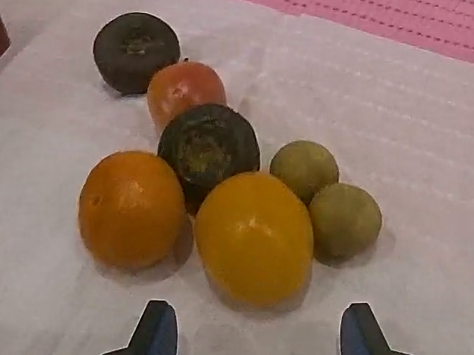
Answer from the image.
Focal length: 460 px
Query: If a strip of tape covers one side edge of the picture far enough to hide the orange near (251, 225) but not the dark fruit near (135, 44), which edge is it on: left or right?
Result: right
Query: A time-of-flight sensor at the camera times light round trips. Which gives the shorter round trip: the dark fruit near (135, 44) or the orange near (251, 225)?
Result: the orange
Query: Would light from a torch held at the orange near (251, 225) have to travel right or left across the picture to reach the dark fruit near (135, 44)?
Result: left
